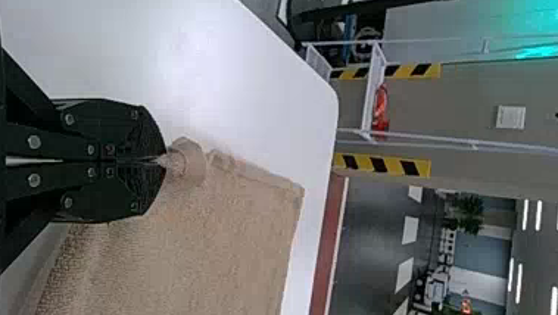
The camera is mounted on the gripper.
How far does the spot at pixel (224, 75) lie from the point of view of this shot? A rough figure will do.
1 foot
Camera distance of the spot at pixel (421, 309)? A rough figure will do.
27 feet
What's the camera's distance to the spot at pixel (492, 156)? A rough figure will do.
6 feet
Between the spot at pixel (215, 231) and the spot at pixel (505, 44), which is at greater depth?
The spot at pixel (505, 44)
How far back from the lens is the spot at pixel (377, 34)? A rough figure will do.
7 feet
